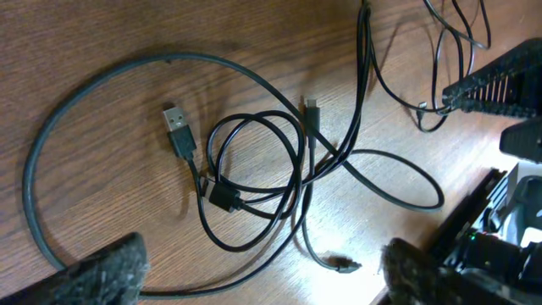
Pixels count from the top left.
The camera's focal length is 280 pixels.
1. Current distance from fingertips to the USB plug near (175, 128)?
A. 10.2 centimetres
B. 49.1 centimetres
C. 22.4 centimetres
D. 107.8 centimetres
A
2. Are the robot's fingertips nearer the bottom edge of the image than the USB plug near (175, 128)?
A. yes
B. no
A
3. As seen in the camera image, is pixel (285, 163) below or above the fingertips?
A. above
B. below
A
